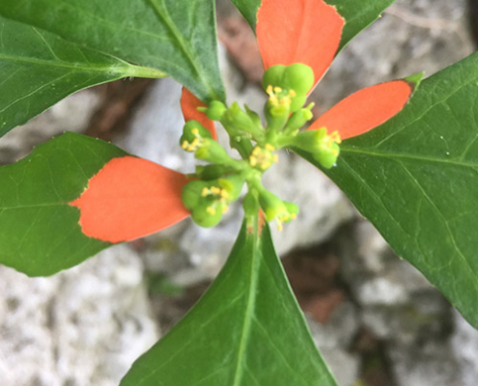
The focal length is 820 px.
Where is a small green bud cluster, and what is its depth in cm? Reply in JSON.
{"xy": [254, 149], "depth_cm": 11.8}
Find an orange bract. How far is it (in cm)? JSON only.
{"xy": [130, 200], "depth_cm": 12.0}
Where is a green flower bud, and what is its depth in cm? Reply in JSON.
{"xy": [206, 201], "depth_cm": 11.7}
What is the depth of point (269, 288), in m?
0.13
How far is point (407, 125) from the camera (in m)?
0.12
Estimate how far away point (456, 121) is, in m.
0.12
